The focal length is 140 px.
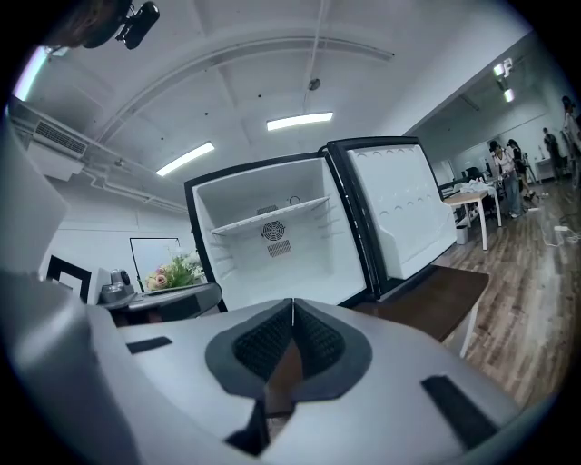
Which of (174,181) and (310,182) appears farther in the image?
(174,181)

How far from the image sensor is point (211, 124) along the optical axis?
7.047 feet

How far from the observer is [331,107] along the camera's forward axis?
8.367 ft

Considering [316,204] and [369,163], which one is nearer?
[369,163]

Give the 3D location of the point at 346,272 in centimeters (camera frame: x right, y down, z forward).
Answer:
(17.9, 13.8, 43.7)

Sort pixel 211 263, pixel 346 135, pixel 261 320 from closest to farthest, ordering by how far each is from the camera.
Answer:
pixel 261 320 → pixel 211 263 → pixel 346 135

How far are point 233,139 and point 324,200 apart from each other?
3.643 m

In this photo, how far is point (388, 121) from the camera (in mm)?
2029

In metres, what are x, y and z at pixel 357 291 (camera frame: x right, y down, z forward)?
(0.192, 0.178, 0.372)

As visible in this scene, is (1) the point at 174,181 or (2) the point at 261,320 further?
(1) the point at 174,181

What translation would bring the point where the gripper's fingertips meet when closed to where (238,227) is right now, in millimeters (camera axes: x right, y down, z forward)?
(-158, -67, 282)

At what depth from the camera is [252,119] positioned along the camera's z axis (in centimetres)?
246.1

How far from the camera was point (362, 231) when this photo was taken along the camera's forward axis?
0.343 meters

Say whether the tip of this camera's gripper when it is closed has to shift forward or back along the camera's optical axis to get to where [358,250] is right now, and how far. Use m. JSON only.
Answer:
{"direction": "forward", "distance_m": 0.265}

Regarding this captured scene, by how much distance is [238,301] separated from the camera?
35.6cm

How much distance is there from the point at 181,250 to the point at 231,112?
3076mm

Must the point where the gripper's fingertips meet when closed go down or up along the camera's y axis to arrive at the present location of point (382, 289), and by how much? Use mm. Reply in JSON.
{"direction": "down", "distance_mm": 109}

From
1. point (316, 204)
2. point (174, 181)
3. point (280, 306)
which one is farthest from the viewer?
point (174, 181)

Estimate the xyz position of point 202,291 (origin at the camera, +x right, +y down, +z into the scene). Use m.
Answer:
(-0.102, 0.067, 0.129)

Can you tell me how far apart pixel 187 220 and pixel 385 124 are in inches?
245.73

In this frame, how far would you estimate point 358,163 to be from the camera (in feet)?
1.074

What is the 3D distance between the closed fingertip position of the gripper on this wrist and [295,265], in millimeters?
447

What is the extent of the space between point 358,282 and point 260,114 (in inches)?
138.88

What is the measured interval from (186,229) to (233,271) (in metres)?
4.765

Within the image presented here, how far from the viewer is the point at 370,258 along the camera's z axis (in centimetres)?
34.2

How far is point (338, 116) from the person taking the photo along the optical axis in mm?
2865

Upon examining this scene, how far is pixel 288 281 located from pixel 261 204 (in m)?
0.330
